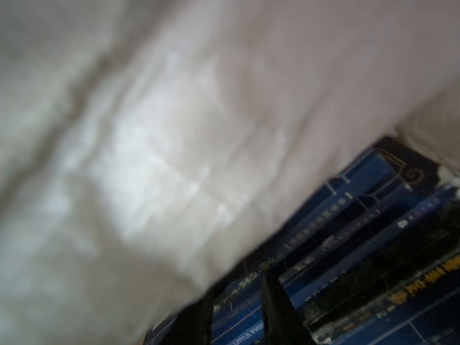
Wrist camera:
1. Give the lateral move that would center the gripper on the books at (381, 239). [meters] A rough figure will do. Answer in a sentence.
Measured sideways from the fingers, the position of the books at (381, 239) is 0.07 meters to the right.
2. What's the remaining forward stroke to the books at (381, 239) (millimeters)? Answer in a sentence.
Looking down the gripper's axis, the fingertips are behind the books at (381, 239) by 11 millimeters.
